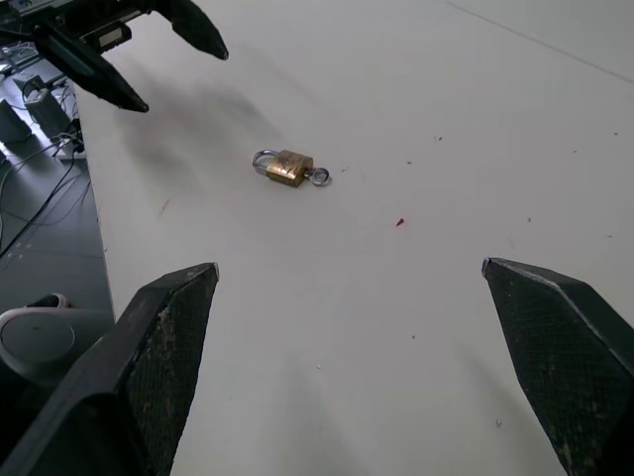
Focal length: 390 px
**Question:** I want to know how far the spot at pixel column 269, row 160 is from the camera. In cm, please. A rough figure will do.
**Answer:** 26 centimetres

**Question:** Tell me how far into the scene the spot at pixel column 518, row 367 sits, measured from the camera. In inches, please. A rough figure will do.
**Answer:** 3 inches

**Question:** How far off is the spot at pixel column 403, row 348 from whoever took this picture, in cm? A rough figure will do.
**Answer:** 17 centimetres

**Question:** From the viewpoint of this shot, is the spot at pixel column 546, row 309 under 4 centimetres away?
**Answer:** no

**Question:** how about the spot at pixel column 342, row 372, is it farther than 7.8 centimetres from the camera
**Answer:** yes

